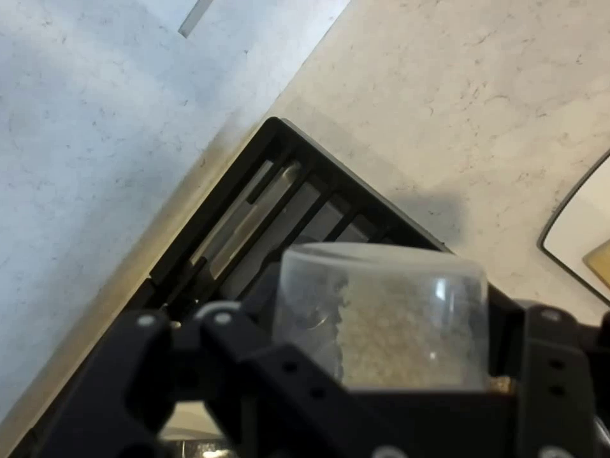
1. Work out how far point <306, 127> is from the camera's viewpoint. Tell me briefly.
Maybe 57.3 cm.
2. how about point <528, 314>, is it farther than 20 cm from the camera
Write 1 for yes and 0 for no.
0
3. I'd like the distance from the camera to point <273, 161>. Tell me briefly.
Close to 53.3 cm.
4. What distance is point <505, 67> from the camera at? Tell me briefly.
Maybe 47.0 cm.
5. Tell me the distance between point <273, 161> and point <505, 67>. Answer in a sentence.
It comes to 25.1 cm.
